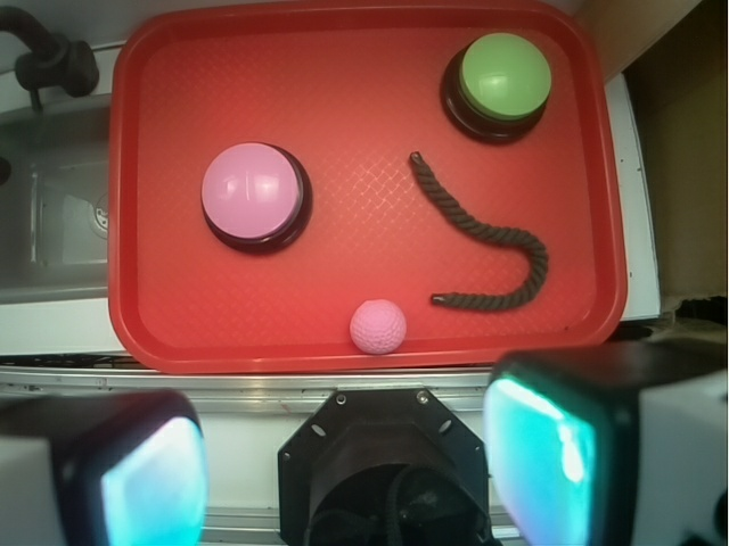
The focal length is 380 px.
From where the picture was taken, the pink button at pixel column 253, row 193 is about 0.28 m away.
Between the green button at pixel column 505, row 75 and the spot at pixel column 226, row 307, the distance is 0.28 m.
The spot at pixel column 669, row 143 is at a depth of 0.30 m.
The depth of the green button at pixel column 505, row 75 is 0.27 m.
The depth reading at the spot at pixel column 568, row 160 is 0.31 m.
